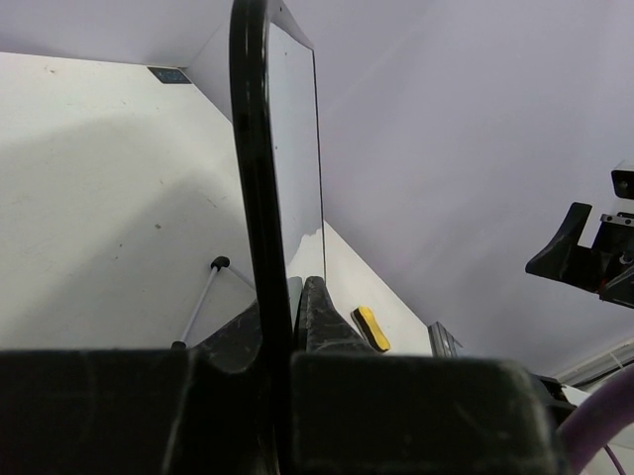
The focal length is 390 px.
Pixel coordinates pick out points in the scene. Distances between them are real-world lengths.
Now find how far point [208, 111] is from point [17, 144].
39.0 cm
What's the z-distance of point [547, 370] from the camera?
87.7 cm
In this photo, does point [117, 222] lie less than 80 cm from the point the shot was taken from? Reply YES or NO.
YES
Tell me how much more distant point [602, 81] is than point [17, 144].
34.8 cm
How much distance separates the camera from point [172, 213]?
40.7 cm
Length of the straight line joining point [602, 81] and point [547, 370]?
61.0 cm
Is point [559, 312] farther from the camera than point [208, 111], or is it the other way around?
point [559, 312]
